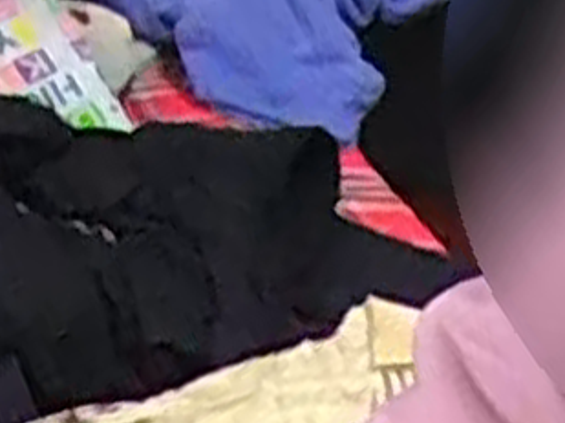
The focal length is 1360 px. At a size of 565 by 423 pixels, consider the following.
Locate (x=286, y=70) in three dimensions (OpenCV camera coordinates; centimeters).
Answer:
(0.3, -12.4, 119.4)

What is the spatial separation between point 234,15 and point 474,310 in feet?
2.885

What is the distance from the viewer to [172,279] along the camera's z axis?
0.834 meters

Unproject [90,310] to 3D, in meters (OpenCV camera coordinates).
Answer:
(-0.111, 0.057, 0.781)

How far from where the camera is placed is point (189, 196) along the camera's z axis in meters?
0.864

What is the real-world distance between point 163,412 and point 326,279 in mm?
240

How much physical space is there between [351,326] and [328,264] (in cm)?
10.9

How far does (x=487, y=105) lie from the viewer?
69.14 inches

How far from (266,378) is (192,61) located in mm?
467

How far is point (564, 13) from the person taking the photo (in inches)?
69.83

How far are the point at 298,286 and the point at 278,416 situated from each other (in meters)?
0.182

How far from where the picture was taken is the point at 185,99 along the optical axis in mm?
1178

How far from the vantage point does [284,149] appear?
96.3cm

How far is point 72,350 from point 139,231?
0.283 feet

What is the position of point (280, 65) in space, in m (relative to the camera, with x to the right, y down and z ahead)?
(-0.002, -0.129, 1.197)

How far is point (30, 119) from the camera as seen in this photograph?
93.1 centimetres

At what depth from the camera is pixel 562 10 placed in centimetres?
176.7

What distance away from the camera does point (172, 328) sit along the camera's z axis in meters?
0.834
